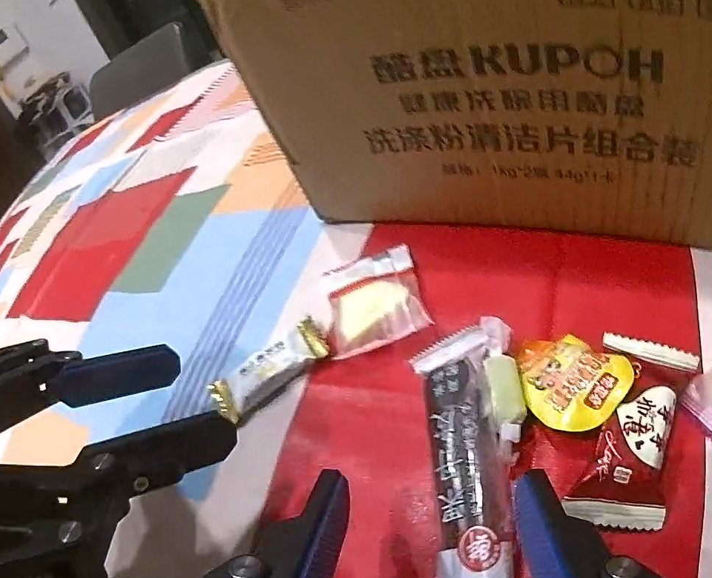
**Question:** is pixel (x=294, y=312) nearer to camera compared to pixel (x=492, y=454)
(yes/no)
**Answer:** no

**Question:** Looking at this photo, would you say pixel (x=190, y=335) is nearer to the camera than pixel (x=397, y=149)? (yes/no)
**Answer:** no

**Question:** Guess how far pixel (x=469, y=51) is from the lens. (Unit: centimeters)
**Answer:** 14.0 centimetres

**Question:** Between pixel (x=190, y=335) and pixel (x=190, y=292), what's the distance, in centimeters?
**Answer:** 3.7 centimetres

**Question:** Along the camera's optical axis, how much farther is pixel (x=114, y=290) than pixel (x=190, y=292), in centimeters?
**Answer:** 4.7 centimetres

